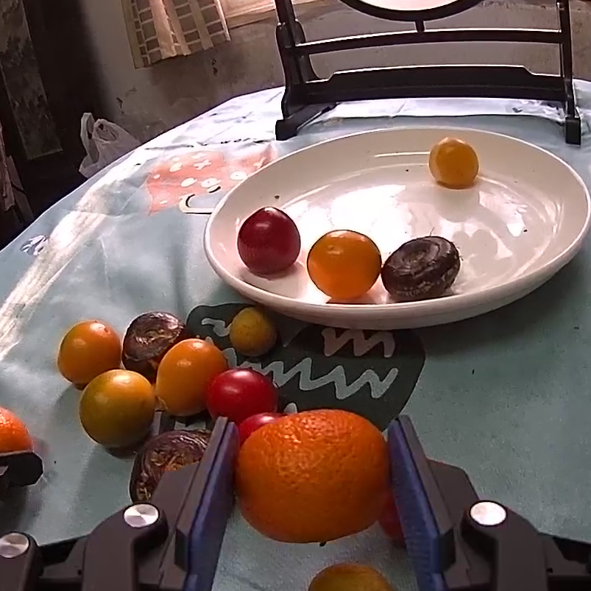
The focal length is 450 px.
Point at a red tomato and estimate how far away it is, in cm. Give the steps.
Location: (269, 240)
Edge pixels: (247, 217), (290, 268)
Apparent size = √((290 − 247)² + (268 − 217)²) = 67 px
True size ≈ 4.2 cm
Depth = focal length × true size / apparent size = 450 × 4.2 / 67 = 28.2 cm
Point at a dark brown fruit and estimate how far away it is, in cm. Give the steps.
Location: (420, 269)
Edge pixels: (380, 275), (460, 262)
Apparent size = √((460 − 380)² + (275 − 262)²) = 81 px
True size ≈ 4.2 cm
Depth = focal length × true size / apparent size = 450 × 4.2 / 81 = 23.3 cm
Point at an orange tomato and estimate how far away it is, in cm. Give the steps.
Location: (343, 263)
Edge pixels: (320, 291), (368, 236)
Apparent size = √((368 − 320)² + (291 − 236)²) = 73 px
True size ≈ 3.8 cm
Depth = focal length × true size / apparent size = 450 × 3.8 / 73 = 23.4 cm
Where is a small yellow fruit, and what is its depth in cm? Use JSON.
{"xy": [453, 163], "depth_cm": 32.0}
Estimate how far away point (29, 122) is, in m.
1.453
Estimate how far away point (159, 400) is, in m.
0.212
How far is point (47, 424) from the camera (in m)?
0.231
